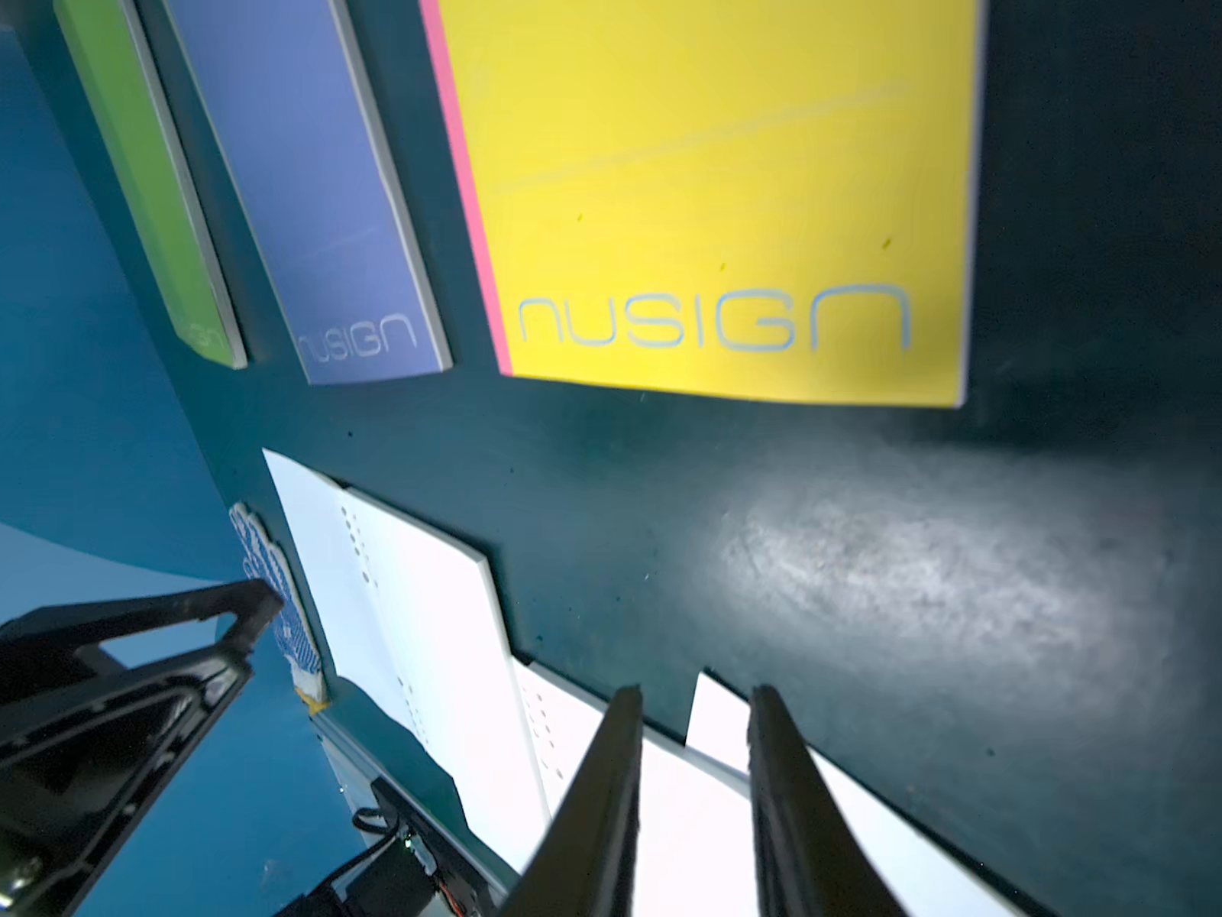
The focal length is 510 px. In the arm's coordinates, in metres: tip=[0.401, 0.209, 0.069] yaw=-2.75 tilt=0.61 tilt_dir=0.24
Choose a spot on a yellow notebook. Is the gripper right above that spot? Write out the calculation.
Yellow notebook: at (728, 198)
Spot straight below the gripper: (807, 570)
Gap right in the picture ≈ -0.024 m
Gap up in the picture ≈ 0.087 m
Picture right, in the arm's axes = (cos(yaw), sin(yaw)) = (cos(-2.75), sin(-2.75)) = (-0.924, -0.382)
Picture up, in the arm's axes = (-sin(yaw), cos(yaw)) = (0.382, -0.924)
Move = gap right · picture right + gap up · picture up = -0.024 · (-0.924, -0.382) + 0.087 · (0.382, -0.924) = (0.055, -0.071) m
Target = tip + move = (0.401, 0.209) + (0.055, -0.071) = (0.456, 0.138) m
Distance to move = √(0.055² + (-0.071)²) = 0.090 m
Lined up (within 0.02 m)? 0.090 ≥ 0.02, so no
